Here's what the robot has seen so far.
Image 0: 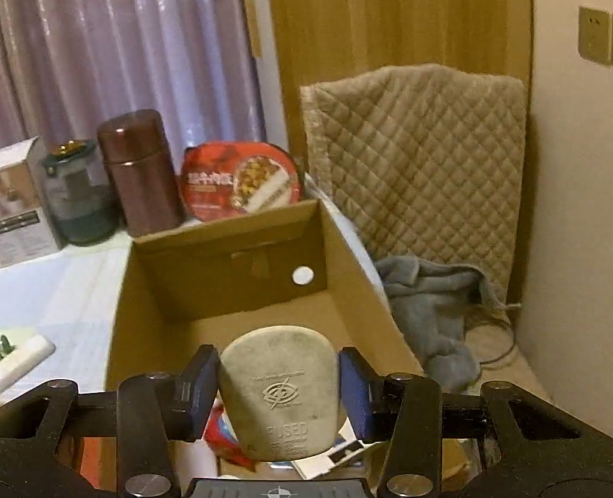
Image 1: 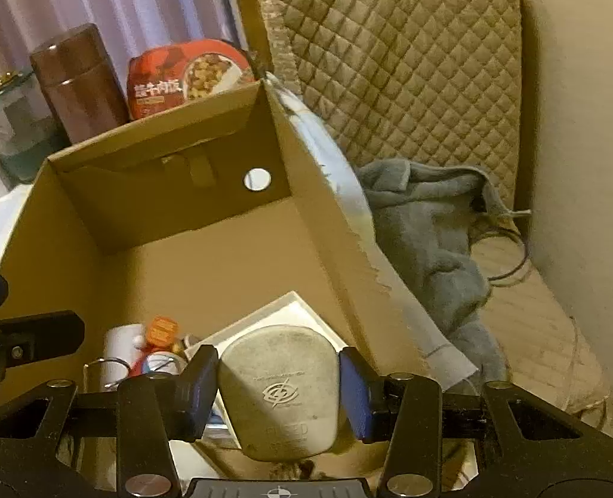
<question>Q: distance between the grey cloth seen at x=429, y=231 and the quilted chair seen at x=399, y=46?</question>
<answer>30.0 centimeters</answer>
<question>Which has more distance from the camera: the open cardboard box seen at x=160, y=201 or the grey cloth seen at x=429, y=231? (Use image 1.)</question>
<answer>the grey cloth</answer>
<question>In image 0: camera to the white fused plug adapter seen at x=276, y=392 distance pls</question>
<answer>13.4 centimeters</answer>
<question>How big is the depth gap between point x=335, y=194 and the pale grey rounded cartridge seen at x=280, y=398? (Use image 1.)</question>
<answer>9.7 centimeters</answer>
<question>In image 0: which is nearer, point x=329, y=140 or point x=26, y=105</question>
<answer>point x=329, y=140</answer>
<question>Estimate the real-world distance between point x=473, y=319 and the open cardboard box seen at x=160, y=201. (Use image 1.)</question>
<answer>49.6 centimeters</answer>
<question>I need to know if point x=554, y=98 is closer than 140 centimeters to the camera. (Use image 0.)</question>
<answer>yep</answer>
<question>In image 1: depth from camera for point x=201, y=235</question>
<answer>43.5 centimeters</answer>
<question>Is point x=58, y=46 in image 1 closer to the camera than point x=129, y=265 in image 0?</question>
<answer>nope</answer>
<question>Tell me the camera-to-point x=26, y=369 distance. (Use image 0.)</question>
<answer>47.2 centimeters</answer>
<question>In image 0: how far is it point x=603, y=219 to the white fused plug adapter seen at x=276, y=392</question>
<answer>75.1 centimeters</answer>
